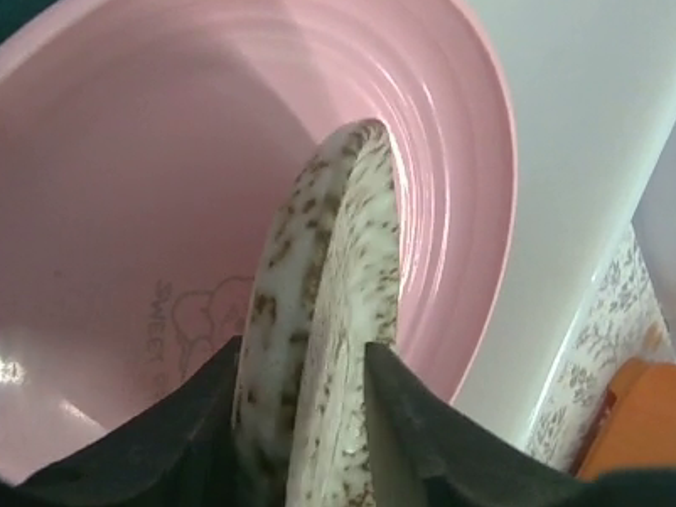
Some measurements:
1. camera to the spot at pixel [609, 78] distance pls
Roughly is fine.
The depth is 10 in.
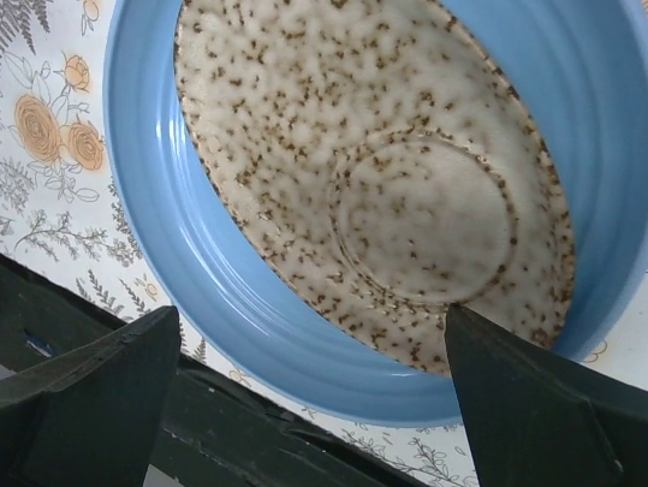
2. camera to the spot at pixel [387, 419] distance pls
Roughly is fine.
The depth is 7 in.
